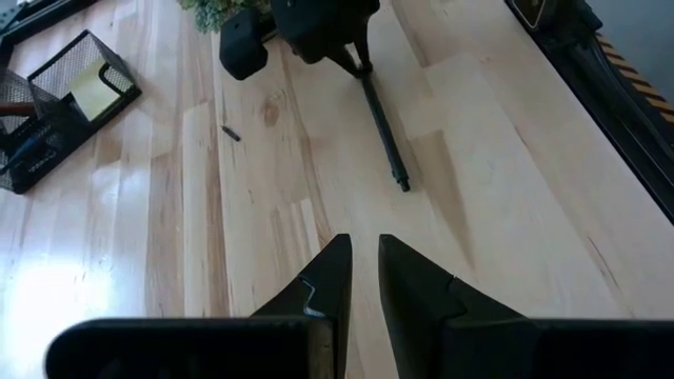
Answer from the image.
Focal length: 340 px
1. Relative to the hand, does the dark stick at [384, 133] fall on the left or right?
Right.
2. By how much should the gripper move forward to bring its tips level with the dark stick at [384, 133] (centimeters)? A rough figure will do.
20 cm.
